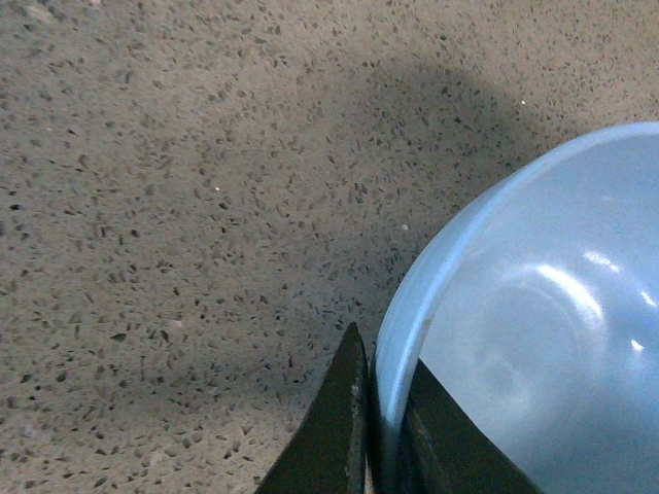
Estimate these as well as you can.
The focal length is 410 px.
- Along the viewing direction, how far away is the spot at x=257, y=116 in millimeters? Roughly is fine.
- around 140 millimeters
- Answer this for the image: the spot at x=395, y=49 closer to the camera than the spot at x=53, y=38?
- no
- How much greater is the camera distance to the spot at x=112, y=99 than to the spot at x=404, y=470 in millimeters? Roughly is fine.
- around 55 millimeters
